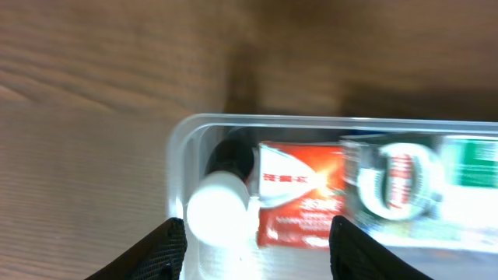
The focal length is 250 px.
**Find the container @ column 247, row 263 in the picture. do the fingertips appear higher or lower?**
higher

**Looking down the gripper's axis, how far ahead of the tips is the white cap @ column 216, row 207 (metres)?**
0.021 metres

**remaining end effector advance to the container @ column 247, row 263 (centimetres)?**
10.3 centimetres

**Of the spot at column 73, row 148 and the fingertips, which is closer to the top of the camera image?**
the spot at column 73, row 148

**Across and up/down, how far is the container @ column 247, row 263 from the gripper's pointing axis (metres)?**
0.003 metres left / 0.152 metres down

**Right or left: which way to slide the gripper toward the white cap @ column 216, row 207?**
left

